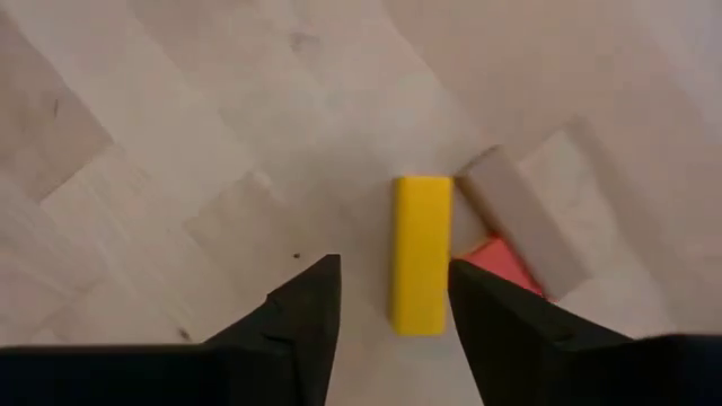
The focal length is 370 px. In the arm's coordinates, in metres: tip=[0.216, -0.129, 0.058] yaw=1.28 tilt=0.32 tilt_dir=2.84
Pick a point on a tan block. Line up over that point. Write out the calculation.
Tan block: at (521, 221)
Spot straight below the gripper: (384, 239)
Offset right in the image: about 0.061 m
Offset up in the image: about 0.010 m
Image right, in the arm's axes = (cos(yaw), sin(yaw)) = (cos(1.28), sin(1.28)) = (0.287, 0.958)
Image up, in the arm's axes = (-sin(yaw), cos(yaw)) = (-0.958, 0.287)
Move = offset right * image right + offset up * image up = 0.061 * (0.287, 0.958) + 0.010 * (-0.958, 0.287) = (0.008, 0.061) m
Target = tip + move = (0.216, -0.129) + (0.008, 0.061) = (0.224, -0.068) m
Distance to move = sqrt(0.008^2 + 0.061^2) = 0.062 m
Lined up already (within 0.02 m)? 0.062 >= 0.02, so no
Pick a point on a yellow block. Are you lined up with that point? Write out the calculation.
Yellow block: at (421, 250)
Spot straight below the gripper: (384, 239)
Offset right in the image: about 0.016 m
Offset up in the image: about -0.004 m
Image right, in the arm's axes = (cos(yaw), sin(yaw)) = (cos(1.28), sin(1.28)) = (0.287, 0.958)
Image up, in the arm's axes = (-sin(yaw), cos(yaw)) = (-0.958, 0.287)
Move = offset right * image right + offset up * image up = 0.016 * (0.287, 0.958) + (-0.004) * (-0.958, 0.287) = (0.008, 0.014) m
Target = tip + move = (0.216, -0.129) + (0.008, 0.014) = (0.224, -0.115) m
Distance to move = sqrt(0.008^2 + 0.014^2) = 0.016 m
Lined up (within 0.02 m)? 0.016 < 0.02, so yes
